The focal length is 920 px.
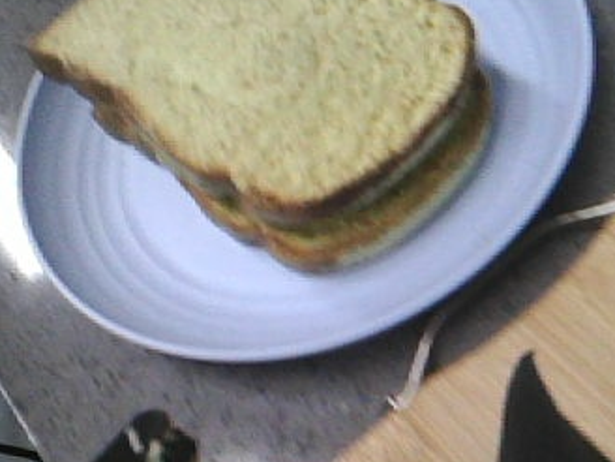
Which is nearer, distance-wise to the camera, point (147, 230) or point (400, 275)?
point (400, 275)

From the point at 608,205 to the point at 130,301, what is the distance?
0.174 meters

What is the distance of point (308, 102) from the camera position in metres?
0.311

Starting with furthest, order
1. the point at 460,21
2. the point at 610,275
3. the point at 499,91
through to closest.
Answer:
1. the point at 499,91
2. the point at 460,21
3. the point at 610,275

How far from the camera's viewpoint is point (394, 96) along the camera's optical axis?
30.6 cm

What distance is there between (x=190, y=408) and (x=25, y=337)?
0.078 metres

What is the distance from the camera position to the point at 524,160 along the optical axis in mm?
320

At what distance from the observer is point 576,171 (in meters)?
0.328

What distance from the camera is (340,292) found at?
0.326 metres

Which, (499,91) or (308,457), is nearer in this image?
(308,457)

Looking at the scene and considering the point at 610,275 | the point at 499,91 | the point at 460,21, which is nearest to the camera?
the point at 610,275

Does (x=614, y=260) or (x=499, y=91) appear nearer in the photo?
(x=614, y=260)

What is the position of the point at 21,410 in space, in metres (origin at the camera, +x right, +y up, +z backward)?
(-0.107, -0.067, -0.349)

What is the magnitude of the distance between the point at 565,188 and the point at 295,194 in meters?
0.100

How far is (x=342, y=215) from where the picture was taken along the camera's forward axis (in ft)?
1.051

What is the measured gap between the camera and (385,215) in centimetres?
31.6

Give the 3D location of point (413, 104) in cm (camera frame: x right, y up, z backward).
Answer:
(3.5, 4.2, -30.3)

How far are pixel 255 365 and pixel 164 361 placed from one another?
36 mm

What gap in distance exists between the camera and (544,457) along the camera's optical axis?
0.316 ft

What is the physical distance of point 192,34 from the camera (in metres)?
0.333

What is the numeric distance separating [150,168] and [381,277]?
116 mm

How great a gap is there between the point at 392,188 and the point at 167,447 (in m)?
0.220

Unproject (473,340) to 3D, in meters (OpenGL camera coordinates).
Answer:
(0.055, -0.037, -0.307)
